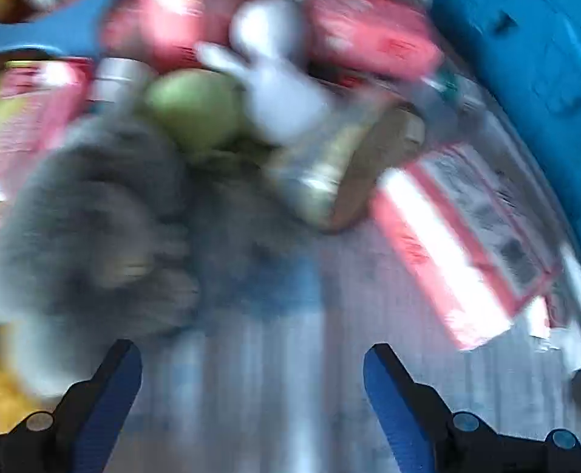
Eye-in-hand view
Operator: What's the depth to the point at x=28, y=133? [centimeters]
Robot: Looks like 19.5 cm.
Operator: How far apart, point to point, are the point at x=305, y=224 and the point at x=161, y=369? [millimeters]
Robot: Somewhere around 130 mm.
